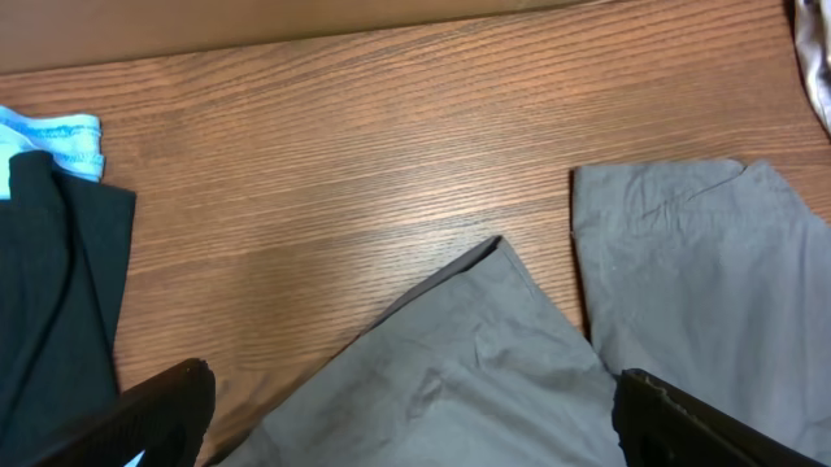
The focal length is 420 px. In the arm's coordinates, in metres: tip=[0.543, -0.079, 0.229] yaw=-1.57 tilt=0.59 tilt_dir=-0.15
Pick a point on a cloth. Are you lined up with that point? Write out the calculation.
Cloth: at (68, 214)
Going straight down, the gripper lands at: (383, 317)
Gap right in the picture ≈ -0.222 m
Gap up in the picture ≈ 0.070 m
Picture right, in the arm's axes = (cos(yaw), sin(yaw)) = (cos(-1.57), sin(-1.57)) = (0.001, -1.000)
Picture up, in the arm's axes = (-sin(yaw), cos(yaw)) = (1.000, 0.001)
Move = gap right · picture right + gap up · picture up = -0.222 · (0.001, -1.000) + 0.070 · (1.000, 0.001) = (0.070, 0.222) m
New position = tip + move = (0.543, -0.079) + (0.070, 0.222) = (0.613, 0.143) m
Length of the move = √(0.070² + 0.222²) = 0.233 m
Lined up (within 0.02 m)? 0.233 ≥ 0.02, so no
